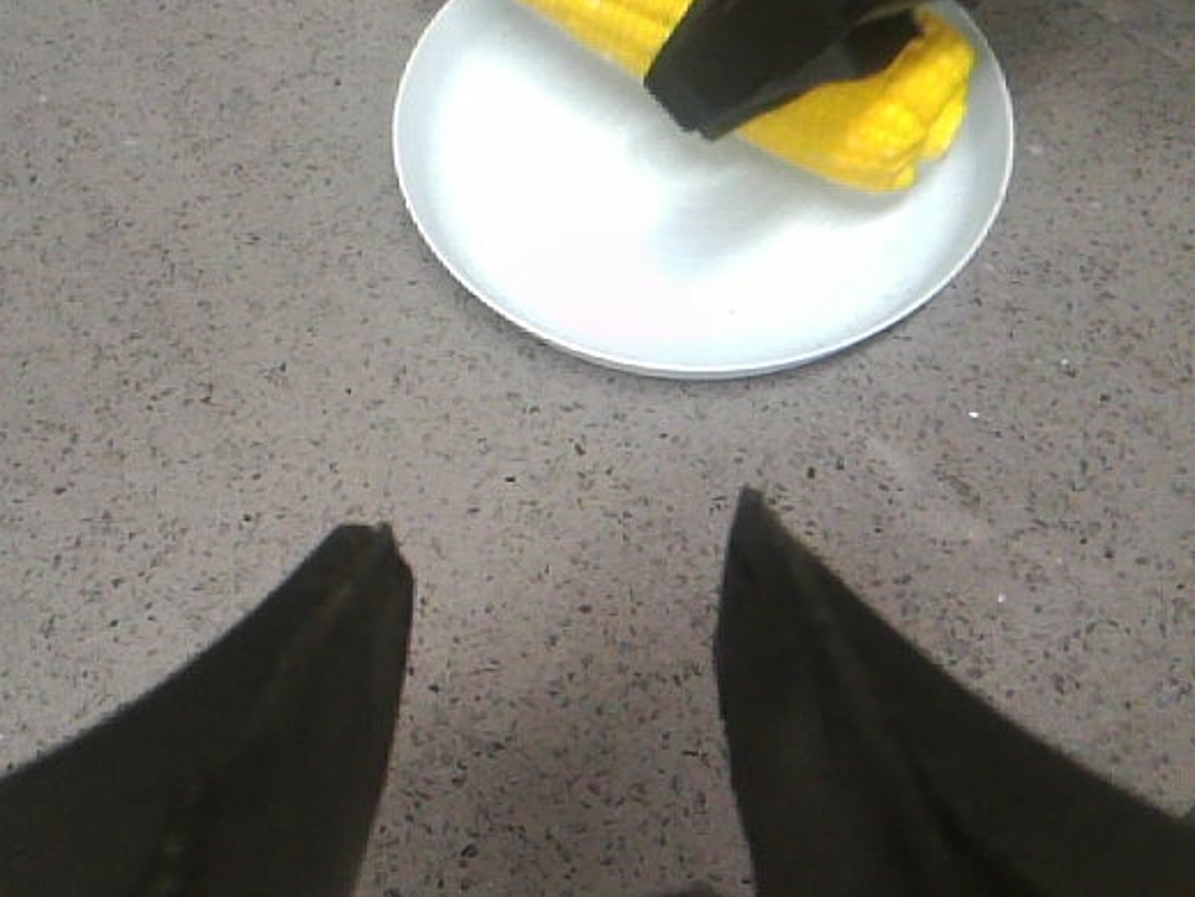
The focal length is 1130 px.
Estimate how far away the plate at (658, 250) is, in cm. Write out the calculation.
True span ~ 17.3 cm
Edges: (398, 168), (1002, 200)
Span in pixels = sqrt((1002 - 398)**2 + (200 - 168)**2) = 605 px
Depth = focal length * true span / span in pixels = 1130 * 17.3 / 605 = 32.3 cm
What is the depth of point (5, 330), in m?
0.340
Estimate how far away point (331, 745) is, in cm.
9.6
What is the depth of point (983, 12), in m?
0.380
